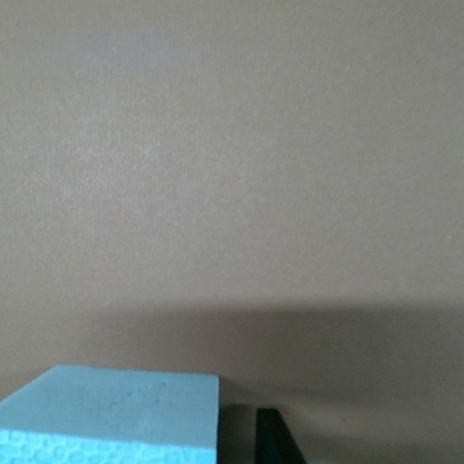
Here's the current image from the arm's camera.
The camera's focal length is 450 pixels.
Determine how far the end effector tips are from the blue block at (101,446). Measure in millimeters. Approximately 67 millimeters.
